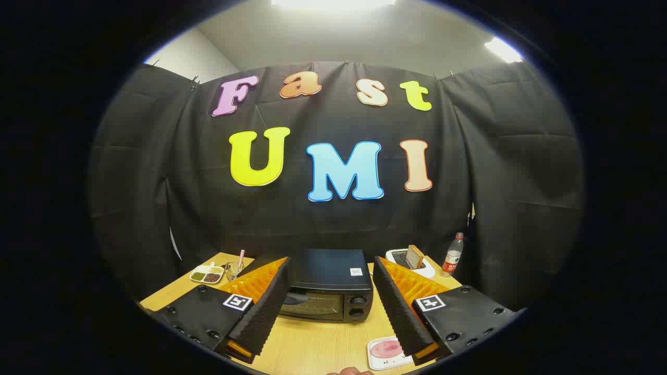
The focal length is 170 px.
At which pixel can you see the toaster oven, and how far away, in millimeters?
(327, 291), 295 millimeters

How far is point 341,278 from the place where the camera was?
34.9cm

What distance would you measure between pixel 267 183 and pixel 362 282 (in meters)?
0.61

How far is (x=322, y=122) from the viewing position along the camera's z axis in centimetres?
75.4

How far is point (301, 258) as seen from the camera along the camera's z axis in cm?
46.4

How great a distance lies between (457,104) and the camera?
0.75 metres

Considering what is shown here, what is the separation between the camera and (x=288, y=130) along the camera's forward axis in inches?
28.97

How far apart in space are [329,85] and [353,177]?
61.7 centimetres

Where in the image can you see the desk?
[318,349]

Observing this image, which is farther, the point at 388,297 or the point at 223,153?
the point at 223,153

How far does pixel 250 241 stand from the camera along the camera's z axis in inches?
27.93

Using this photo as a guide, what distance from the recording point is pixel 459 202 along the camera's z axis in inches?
30.95

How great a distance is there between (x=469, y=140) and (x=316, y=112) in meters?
0.92

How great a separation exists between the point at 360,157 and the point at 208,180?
79.9 cm

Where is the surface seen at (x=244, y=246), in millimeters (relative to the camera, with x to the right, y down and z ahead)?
(-473, 326, 706)

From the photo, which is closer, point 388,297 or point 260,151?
point 388,297

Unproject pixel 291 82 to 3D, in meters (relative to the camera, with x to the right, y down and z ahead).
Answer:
(-0.269, -0.707, 0.742)

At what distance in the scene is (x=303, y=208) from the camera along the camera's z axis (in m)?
0.74
